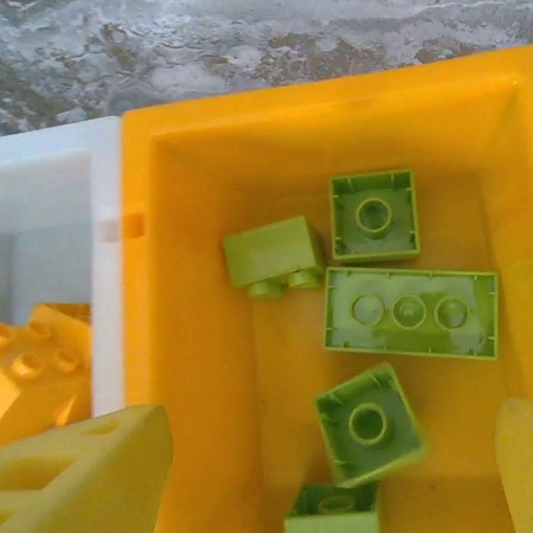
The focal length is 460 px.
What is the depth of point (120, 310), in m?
0.126
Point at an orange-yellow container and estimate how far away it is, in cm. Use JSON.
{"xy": [237, 366], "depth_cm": 17.2}
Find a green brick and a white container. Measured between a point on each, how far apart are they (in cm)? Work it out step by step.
Green brick: at (381, 310), depth ≈ 17.2 cm
White container: at (32, 196), depth ≈ 16.9 cm
Gap in the image plane ≈ 13.6 cm
Depth gap = 17.2 - 16.9 = 0.3 cm
Total distance = sqrt(gap in the image plane^2 + depth gap^2) = sqrt(13.6^2 + 0.3^2) = 13.6 cm
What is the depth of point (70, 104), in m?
0.232
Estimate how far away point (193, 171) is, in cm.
14.7
